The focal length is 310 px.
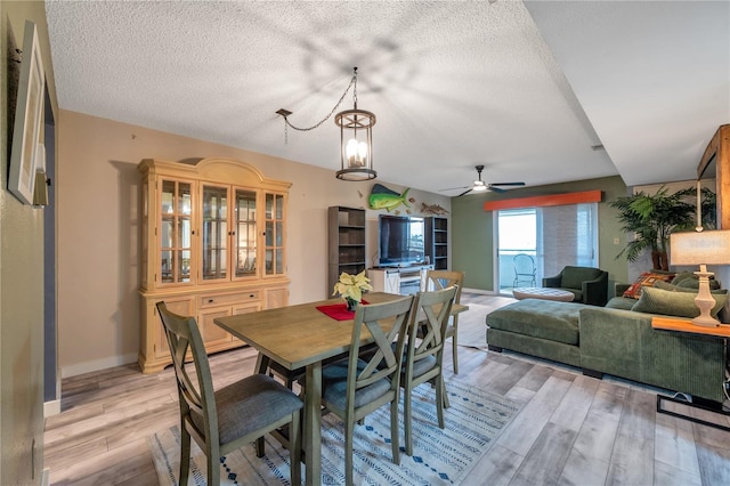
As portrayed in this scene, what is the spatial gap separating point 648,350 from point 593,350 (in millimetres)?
370

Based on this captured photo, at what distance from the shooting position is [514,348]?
3.26 metres

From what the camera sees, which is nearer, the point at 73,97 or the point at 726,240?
the point at 726,240

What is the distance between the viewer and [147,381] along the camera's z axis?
2.74 meters

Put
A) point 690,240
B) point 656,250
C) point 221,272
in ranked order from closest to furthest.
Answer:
1. point 690,240
2. point 221,272
3. point 656,250

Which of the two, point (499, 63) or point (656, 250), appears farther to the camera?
point (656, 250)

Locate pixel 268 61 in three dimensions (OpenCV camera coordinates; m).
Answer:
(-0.65, -1.23, 2.09)

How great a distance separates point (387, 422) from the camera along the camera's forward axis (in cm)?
213

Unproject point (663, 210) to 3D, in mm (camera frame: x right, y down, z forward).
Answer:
(4533, -494, 4684)

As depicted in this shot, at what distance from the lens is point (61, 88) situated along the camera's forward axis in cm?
244

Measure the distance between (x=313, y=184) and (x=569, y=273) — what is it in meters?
4.89

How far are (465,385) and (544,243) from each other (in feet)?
15.9

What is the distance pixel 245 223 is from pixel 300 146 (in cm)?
116

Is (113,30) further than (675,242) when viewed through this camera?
No

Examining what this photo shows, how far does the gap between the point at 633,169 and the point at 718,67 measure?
289 centimetres

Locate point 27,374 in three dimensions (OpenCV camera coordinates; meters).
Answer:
(-1.31, 0.51, 1.20)

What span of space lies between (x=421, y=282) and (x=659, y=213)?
3795 mm

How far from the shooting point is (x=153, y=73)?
2.25m

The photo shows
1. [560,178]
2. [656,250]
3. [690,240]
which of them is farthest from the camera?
[560,178]

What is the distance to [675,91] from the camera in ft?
6.95

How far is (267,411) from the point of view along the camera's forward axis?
1.44 metres

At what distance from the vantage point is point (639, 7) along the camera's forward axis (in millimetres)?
1385

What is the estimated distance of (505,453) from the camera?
5.95 ft
